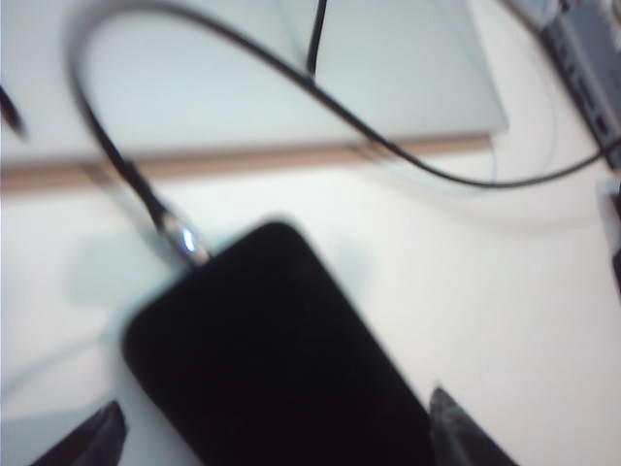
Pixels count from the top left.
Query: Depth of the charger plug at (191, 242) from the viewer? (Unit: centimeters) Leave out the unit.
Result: 16.0
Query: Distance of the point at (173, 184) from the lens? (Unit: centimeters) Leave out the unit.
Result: 17.3
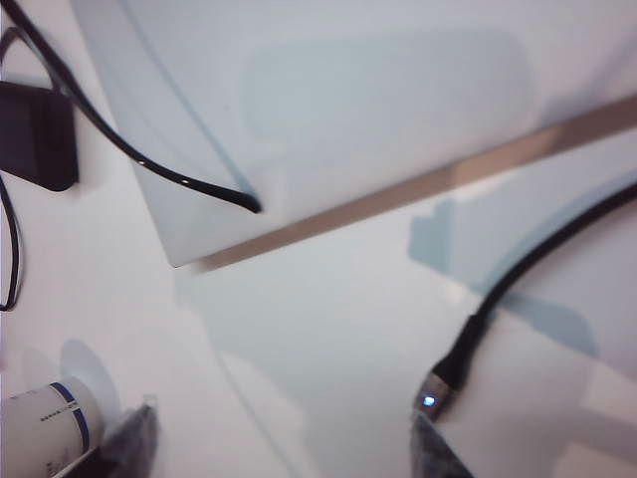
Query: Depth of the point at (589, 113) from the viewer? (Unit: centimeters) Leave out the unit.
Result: 11.2
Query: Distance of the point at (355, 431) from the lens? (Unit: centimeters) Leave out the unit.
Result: 18.3
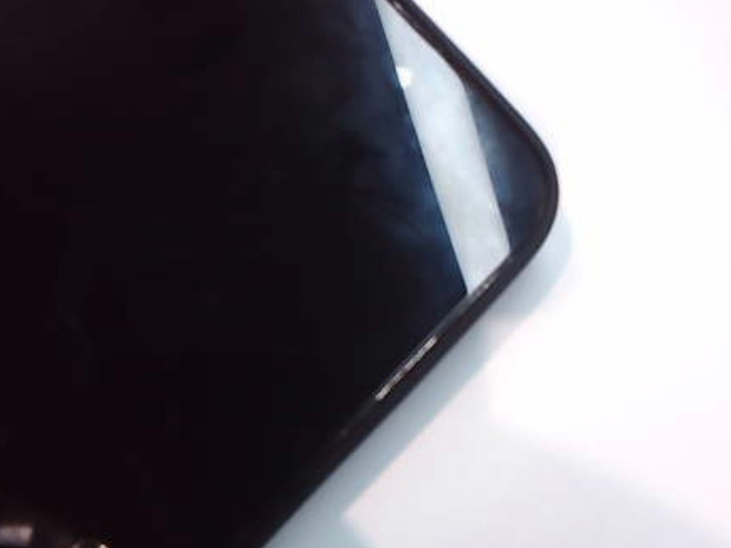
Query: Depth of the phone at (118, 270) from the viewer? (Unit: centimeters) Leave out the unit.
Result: 12.1
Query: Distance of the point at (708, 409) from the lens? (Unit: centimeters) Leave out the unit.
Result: 11.0
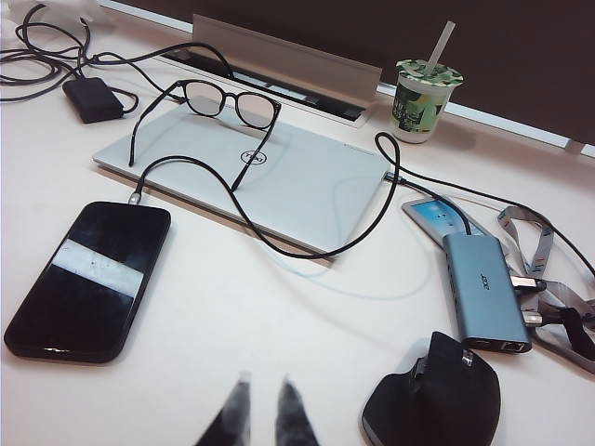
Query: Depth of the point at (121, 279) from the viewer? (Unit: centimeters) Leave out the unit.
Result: 34.6
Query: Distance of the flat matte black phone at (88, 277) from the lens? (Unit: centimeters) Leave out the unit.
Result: 34.3
